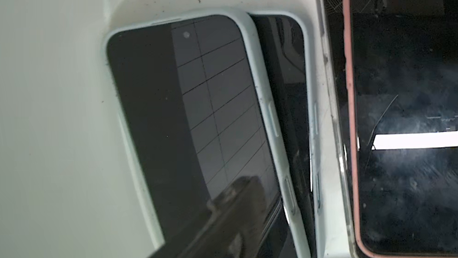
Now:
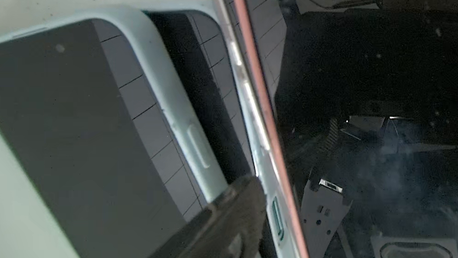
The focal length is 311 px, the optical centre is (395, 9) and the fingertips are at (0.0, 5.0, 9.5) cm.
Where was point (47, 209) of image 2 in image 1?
[138, 163]
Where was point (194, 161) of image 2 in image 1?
[270, 129]
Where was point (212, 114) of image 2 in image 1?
[280, 96]
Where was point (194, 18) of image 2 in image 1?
[278, 21]
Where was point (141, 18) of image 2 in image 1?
[247, 17]
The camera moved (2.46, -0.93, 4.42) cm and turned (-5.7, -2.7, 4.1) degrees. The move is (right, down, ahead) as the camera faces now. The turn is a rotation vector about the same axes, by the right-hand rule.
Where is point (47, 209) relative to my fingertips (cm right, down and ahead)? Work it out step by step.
Same point in image 1: (138, 163)
Lens distortion: small
Without the rotation = (138, 163) rotated by (5.7, 2.7, -4.1) degrees = (182, 137)
Shift in x = 182 - 47 = 135 px
Pixels from centre = 182 - 395 = -213 px
Depth = (focal length · move right - pixels from centre · move ahead) / shift = (311 · 2.46 - (-213) · 4.42) / 135 = (765.06 - (-941.46)) / 135 = 1706.52 / 135 = 12.6 cm
Right of the camera ≈ -14.2 cm
Down from the camera ≈ 7.6 cm
Offset = (right, down, depth) - fingertips = (-14.2, 7.6, 12.6) - (0.0, 5.0, 9.5) = (-14.2, 2.6, 3.1) cm
Between the fingers? no
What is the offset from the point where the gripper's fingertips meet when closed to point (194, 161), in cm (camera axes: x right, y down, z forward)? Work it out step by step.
Same point in image 1: (270, 129)
Lens distortion: small
Without the rotation = (270, 129) rotated by (5.7, 2.7, -4.1) degrees = (298, 101)
Shift in x = 298 - 194 = 104 px
Pixels from centre = 298 - 395 = -97 px
Depth = (focal length · move right - pixels from centre · move ahead) / shift = (311 · 2.46 - (-97) · 4.42) / 104 = (765.06 - (-428.74)) / 104 = 1193.8 / 104 = 11.5 cm
Right of the camera ≈ -7.5 cm
Down from the camera ≈ 5.2 cm
Offset = (right, down, depth) - fingertips = (-7.5, 5.2, 11.5) - (0.0, 5.0, 9.5) = (-7.5, 0.2, 2.0) cm
Between the fingers? no
